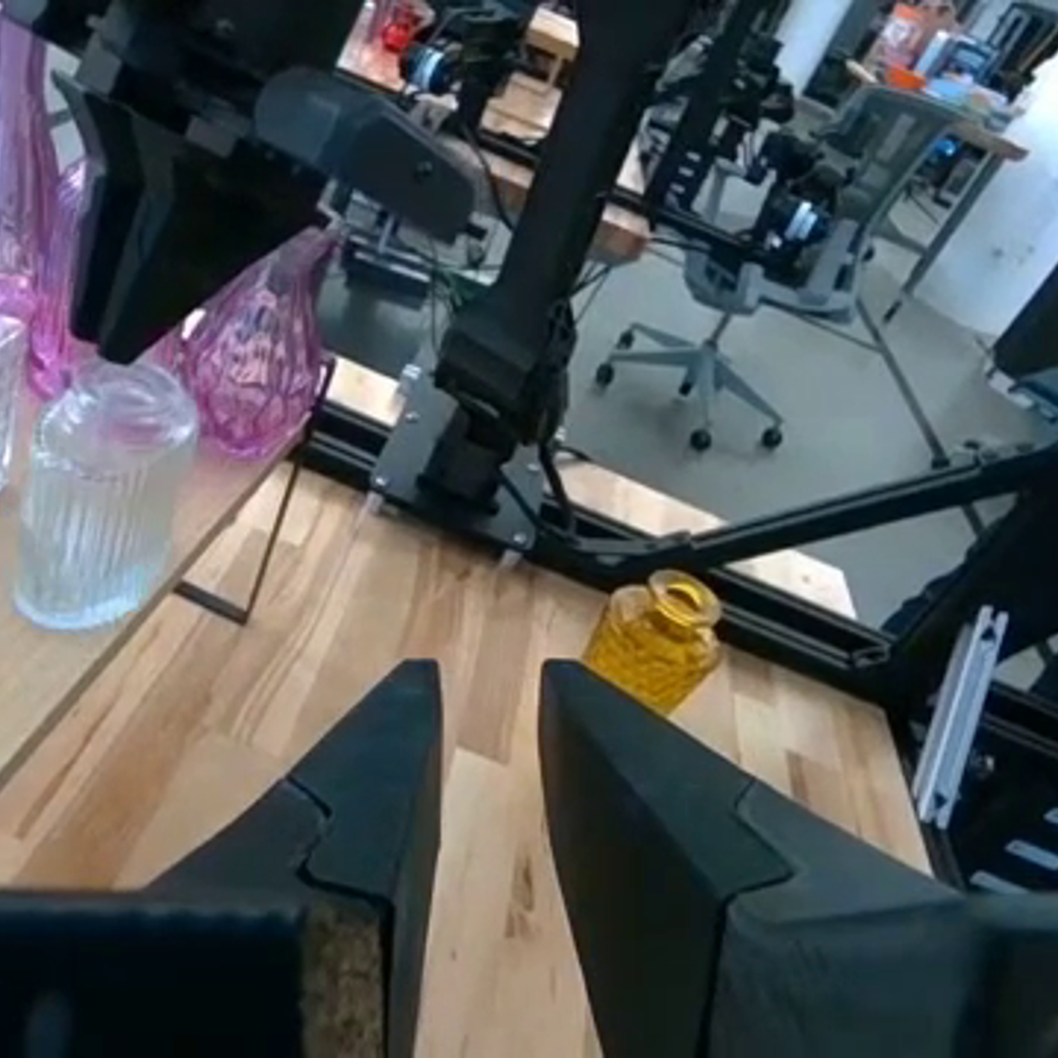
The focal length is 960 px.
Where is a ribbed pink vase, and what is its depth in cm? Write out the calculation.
Pixel: (254, 357)
Opposite edges: (191, 335), (320, 347)
Span in pixels = √((320 - 191)² + (347 - 335)²) = 130 px
Actual span ≈ 5.5 cm
Depth = focal length · actual span / span in pixels = 960 · 5.5 / 130 = 40.6 cm
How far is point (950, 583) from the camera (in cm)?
66.8
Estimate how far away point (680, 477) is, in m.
2.821
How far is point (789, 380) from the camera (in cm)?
377.7
